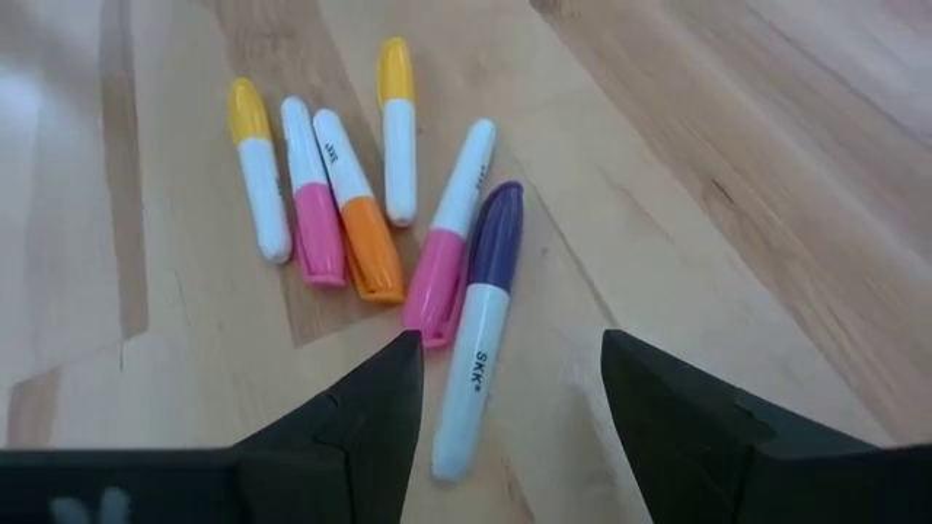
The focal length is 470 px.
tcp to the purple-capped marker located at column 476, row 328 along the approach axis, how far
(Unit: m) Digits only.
0.017

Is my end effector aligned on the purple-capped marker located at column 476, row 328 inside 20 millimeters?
Yes.

